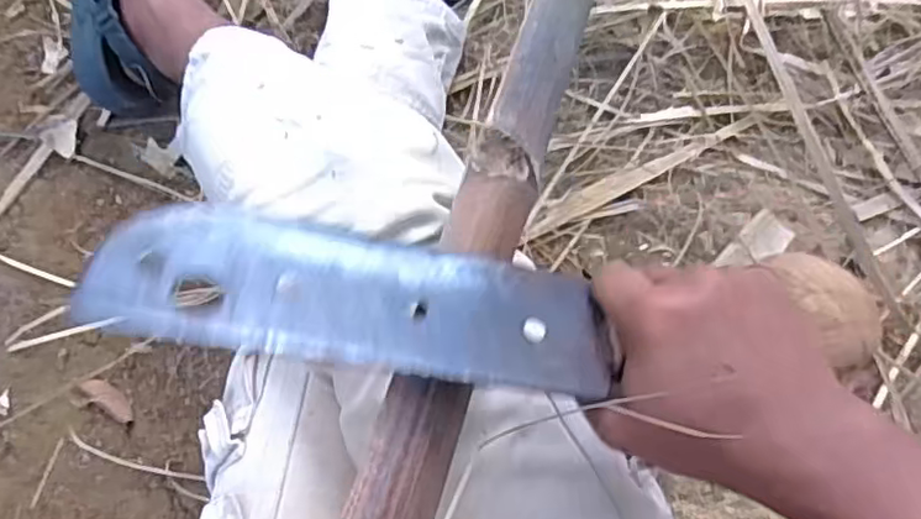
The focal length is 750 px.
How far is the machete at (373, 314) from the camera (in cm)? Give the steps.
Edges: (86, 268), (614, 345)
Actual span ≈ 23.6 cm
Apparent span = √((614 − 86)² + (345 − 268)²) = 534 px
Distance = focal length × actual span ÷ apparent span = 750 × 23.6 ÷ 534 = 33.1 cm
